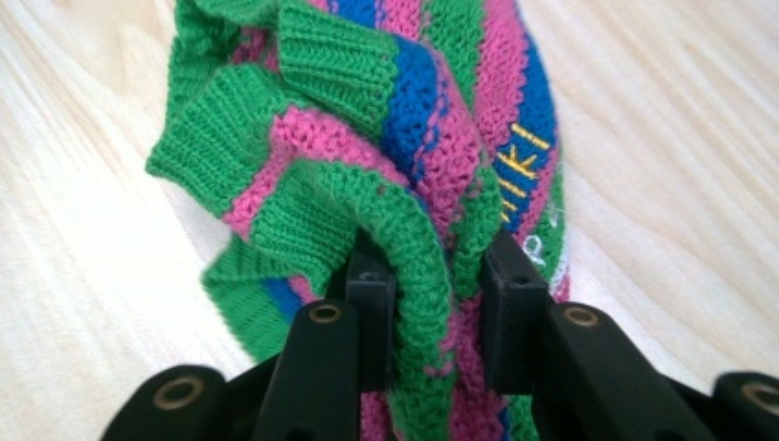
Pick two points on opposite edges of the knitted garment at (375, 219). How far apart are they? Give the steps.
Real span: about 8.9 cm
Endpoints: (223, 219), (563, 219)
Span in pixels = 563 - 223 = 340 px
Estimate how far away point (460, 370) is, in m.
0.09
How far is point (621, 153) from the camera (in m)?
0.14
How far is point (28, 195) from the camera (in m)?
0.13
